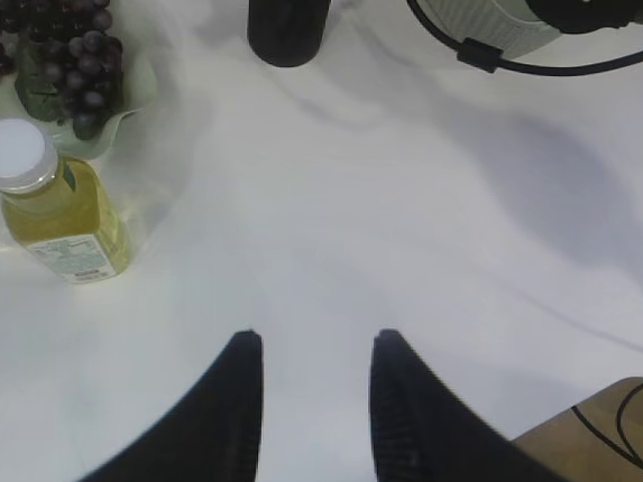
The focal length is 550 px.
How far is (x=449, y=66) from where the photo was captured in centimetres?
61.6

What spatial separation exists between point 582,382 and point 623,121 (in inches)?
11.77

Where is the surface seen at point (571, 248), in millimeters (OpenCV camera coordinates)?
(253, 7, 569)

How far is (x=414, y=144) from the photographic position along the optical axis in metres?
0.58

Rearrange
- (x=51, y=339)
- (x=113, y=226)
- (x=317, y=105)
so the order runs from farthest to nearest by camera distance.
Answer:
(x=317, y=105) → (x=51, y=339) → (x=113, y=226)

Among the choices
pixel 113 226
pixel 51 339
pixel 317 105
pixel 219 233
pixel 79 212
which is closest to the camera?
pixel 79 212

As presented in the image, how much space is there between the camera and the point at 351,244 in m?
0.53

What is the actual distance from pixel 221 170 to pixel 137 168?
7.9 centimetres

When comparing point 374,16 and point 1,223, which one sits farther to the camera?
point 374,16

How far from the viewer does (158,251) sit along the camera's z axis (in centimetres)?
50.2

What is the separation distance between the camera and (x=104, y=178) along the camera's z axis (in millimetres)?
515

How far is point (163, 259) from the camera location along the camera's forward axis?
1.640 feet

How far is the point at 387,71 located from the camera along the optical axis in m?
0.60

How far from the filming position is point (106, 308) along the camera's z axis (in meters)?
0.48

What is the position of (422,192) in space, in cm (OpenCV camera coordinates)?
(10.3, -5.0, 56.2)

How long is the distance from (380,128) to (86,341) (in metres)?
0.35

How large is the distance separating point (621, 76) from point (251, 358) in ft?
2.25

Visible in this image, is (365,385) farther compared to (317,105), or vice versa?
(317,105)

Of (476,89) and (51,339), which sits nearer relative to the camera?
(51,339)

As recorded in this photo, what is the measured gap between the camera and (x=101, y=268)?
45.1 cm

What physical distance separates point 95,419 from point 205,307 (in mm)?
124

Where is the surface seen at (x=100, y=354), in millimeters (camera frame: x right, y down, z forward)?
(-187, 96, 468)

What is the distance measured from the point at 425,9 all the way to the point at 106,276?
1.501ft
